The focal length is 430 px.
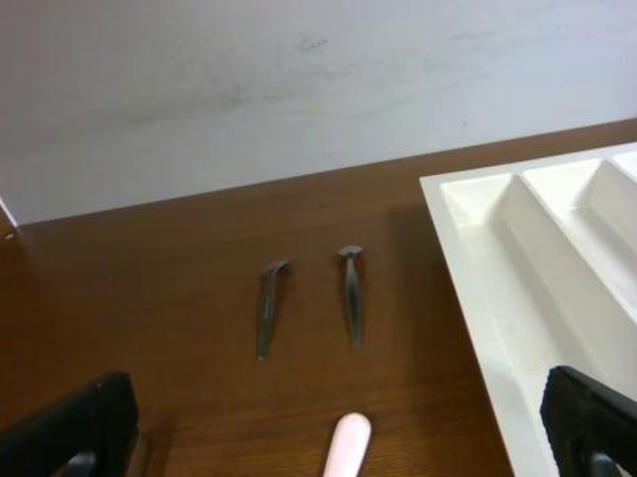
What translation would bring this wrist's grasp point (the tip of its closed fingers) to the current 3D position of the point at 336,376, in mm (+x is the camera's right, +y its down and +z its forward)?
(9, 64, 210)

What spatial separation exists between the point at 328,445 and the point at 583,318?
188 millimetres

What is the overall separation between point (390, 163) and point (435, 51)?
0.15 m

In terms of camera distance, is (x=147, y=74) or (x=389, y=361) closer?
(x=389, y=361)

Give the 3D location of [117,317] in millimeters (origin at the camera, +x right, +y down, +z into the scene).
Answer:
(-193, 76, 426)

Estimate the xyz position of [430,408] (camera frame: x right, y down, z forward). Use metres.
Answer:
(0.071, 0.107, 0.266)

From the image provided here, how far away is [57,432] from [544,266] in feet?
1.14

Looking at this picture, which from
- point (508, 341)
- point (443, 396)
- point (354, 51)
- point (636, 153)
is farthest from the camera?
point (354, 51)

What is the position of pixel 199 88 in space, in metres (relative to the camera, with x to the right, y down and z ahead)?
(-0.155, -0.198, 0.574)

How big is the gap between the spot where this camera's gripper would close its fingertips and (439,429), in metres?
0.19

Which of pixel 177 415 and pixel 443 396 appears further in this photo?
pixel 177 415

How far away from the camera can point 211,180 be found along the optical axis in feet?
2.10

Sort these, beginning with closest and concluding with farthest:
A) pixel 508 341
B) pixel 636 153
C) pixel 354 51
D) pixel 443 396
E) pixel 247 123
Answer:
pixel 443 396, pixel 508 341, pixel 636 153, pixel 354 51, pixel 247 123

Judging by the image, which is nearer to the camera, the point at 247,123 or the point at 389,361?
the point at 389,361

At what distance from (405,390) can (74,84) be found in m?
0.57

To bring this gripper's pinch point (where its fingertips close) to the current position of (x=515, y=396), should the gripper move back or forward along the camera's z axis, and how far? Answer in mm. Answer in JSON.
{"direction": "forward", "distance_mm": 106}

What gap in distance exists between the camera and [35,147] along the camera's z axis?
62.9 cm

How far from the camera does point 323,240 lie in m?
0.46

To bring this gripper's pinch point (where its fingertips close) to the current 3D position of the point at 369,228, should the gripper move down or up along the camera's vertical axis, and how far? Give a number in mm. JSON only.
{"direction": "up", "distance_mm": 45}

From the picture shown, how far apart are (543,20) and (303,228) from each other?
1.274ft

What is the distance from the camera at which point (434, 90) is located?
1.830 ft

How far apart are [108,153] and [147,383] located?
0.41 m

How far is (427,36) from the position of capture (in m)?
0.53

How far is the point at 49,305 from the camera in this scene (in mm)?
470

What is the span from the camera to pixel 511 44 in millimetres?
524

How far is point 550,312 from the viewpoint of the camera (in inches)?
12.17

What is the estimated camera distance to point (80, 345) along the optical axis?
1.314ft
